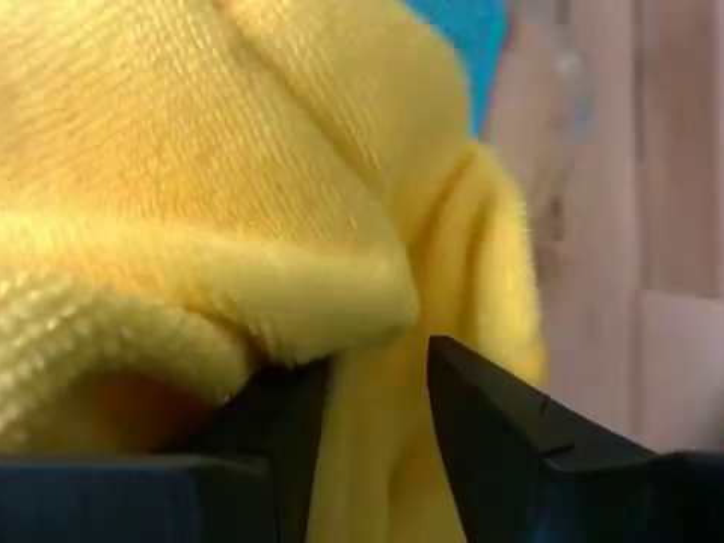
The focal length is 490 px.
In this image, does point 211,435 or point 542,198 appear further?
point 542,198

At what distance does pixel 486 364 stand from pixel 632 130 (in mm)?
176

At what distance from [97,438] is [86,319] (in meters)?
0.02

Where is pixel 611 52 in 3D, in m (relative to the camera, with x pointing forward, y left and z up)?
(0.222, -0.110, 0.097)

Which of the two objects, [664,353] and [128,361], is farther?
[664,353]

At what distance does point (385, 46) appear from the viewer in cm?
9.7

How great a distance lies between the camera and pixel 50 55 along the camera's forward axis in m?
0.08

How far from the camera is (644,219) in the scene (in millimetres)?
208

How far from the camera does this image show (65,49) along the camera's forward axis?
3.10 inches

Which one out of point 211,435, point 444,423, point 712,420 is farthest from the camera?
point 712,420

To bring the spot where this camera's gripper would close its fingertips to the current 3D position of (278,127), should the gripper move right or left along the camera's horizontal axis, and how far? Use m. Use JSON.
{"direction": "left", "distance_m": 0.019}

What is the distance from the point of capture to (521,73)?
0.21m

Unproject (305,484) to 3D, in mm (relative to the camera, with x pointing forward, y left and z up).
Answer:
(78, 9, -35)

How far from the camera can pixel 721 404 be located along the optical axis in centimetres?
19.8

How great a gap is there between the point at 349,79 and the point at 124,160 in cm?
4.2

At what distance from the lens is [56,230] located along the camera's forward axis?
0.234ft

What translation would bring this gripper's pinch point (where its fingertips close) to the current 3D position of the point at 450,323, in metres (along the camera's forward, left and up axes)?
(0.006, -0.016, 0.008)

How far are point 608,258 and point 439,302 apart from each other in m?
0.12

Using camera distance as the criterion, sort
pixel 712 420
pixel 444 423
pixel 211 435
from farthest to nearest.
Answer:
pixel 712 420 > pixel 444 423 > pixel 211 435

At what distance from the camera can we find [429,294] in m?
0.12

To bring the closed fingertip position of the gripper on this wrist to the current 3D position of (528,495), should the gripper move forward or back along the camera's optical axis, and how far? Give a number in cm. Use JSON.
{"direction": "back", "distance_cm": 4.6}

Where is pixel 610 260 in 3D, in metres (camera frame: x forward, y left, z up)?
(0.202, -0.100, 0.004)

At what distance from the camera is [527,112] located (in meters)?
0.21

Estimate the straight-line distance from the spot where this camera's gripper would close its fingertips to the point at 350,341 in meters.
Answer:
0.02

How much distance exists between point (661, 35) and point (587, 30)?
0.04 meters

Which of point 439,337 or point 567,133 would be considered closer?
point 439,337

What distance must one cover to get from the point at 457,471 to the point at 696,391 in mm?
159
